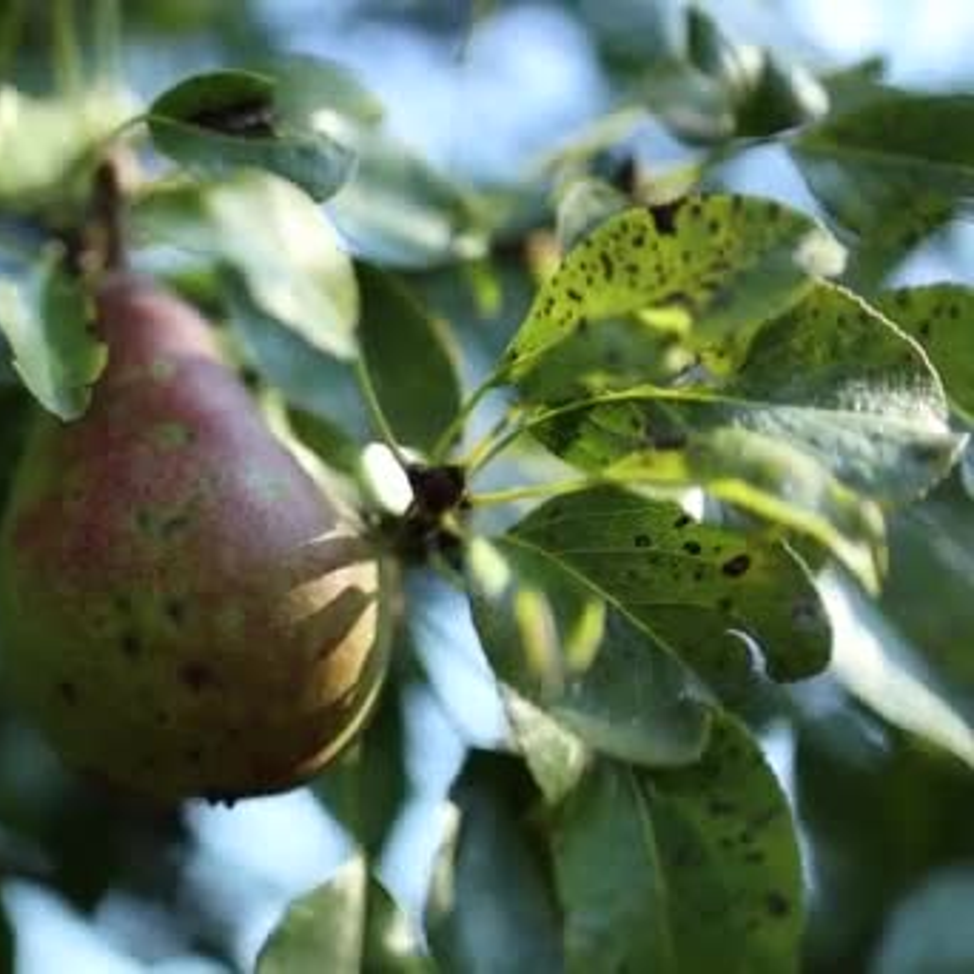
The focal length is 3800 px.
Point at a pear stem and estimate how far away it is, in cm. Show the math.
Position in the image: (106, 220)
Edge pixels: (103, 271), (109, 155)
Apparent span = sqrt((109 - 103)^2 + (271 - 155)^2) = 116 px
True span ≈ 2.2 cm
Distance = focal length * true span / apparent span = 3800 * 2.2 / 116 = 72.1 cm
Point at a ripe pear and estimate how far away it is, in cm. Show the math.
Position in the image: (183, 576)
Edge pixels: (103, 286), (240, 793)
Apparent span = sqrt((240 - 103)^2 + (793 - 286)^2) = 525 px
True span ≈ 8.7 cm
Distance = focal length * true span / apparent span = 3800 * 8.7 / 525 = 63.0 cm
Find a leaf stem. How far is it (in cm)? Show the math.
Position in the image: (536, 491)
Edge pixels: (471, 499), (605, 479)
Apparent span = sqrt((605 - 471)^2 + (499 - 479)^2) = 135 px
True span ≈ 2.2 cm
Distance = focal length * true span / apparent span = 3800 * 2.2 / 135 = 61.9 cm
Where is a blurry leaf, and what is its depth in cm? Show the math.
Position in the image: (796, 405)
Edge pixels: (539, 428), (944, 400)
Apparent span = sqrt((944 - 539)^2 + (428 - 400)^2) = 406 px
True span ≈ 6.3 cm
Distance = focal length * true span / apparent span = 3800 * 6.3 / 406 = 59.0 cm
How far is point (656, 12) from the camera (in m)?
0.755
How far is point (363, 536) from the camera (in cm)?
63.8
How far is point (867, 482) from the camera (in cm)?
57.4
